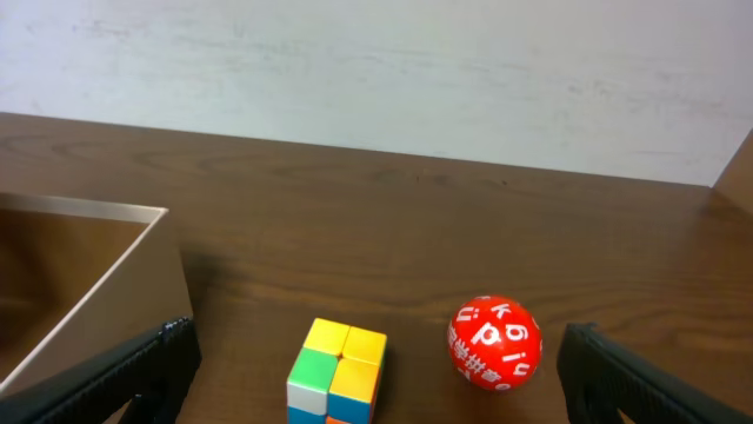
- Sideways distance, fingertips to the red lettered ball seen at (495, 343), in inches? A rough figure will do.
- Right by 3 in
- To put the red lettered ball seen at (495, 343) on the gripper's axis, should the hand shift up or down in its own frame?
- Down
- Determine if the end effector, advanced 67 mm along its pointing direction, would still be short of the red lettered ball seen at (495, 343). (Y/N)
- Y
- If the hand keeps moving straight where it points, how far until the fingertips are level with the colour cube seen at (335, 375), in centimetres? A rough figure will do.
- 9 cm
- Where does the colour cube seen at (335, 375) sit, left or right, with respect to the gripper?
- Left
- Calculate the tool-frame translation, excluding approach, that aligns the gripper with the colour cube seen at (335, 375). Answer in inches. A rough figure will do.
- Left by 1 in and down by 4 in
